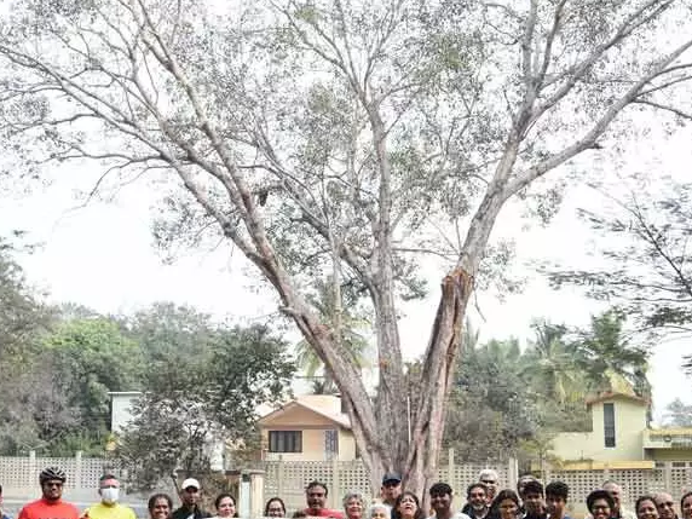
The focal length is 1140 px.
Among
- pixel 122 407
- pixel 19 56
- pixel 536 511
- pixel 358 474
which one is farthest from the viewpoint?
pixel 122 407

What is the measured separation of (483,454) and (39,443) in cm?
1264

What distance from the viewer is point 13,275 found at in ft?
93.8

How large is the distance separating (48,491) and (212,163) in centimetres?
886

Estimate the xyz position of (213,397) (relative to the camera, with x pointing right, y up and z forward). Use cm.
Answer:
(-306, -317, 2637)

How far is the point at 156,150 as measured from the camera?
1650 cm

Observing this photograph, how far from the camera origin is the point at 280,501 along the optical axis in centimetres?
895

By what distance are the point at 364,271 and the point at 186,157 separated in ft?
11.4

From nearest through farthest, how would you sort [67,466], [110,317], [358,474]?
[358,474], [67,466], [110,317]

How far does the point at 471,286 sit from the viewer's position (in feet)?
54.9

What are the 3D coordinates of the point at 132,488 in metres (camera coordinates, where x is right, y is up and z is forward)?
(-5.13, -5.48, 27.52)

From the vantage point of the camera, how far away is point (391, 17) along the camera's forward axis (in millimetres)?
17265

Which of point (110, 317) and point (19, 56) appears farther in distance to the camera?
point (110, 317)

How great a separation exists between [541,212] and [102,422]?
23.2 metres

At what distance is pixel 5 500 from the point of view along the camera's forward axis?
30.7 metres

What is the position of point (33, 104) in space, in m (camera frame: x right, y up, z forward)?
(-4.57, 2.26, 16.58)

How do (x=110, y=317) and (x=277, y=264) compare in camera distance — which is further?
(x=110, y=317)

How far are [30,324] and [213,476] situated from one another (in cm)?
634

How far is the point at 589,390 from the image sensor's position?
37725 millimetres

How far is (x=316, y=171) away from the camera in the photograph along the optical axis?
17935 millimetres

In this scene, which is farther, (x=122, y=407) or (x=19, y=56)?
(x=122, y=407)

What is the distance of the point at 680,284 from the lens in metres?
23.8

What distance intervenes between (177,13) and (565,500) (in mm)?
11046
